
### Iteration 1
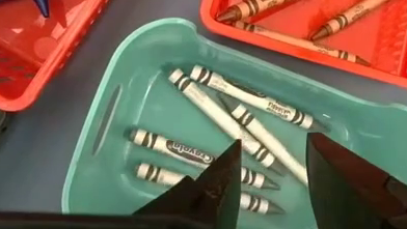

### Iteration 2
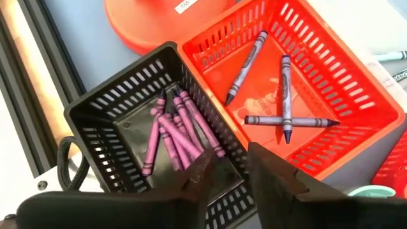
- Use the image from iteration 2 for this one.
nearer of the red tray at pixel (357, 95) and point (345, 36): The red tray at pixel (357, 95).
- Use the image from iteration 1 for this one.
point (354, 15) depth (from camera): 195 millimeters.

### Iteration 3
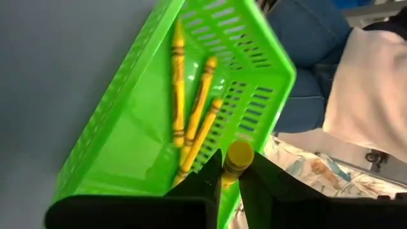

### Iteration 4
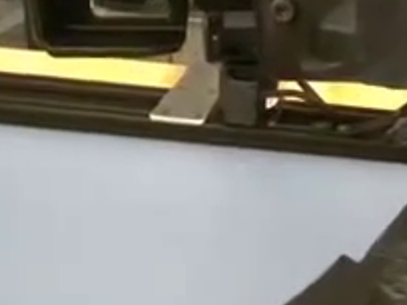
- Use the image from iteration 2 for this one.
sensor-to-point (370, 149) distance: 200 millimeters.
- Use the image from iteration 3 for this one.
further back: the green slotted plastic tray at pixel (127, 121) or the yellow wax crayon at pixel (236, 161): The green slotted plastic tray.
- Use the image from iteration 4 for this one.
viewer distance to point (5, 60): 772 millimeters.
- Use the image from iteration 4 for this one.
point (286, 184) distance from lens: 553 millimeters.
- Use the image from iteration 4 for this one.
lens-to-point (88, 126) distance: 644 millimeters.
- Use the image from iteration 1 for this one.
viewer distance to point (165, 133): 195 millimeters.
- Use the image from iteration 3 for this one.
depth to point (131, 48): 121 millimeters.
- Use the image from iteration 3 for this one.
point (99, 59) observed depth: 118 millimeters.
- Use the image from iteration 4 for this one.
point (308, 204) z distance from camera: 529 millimeters.
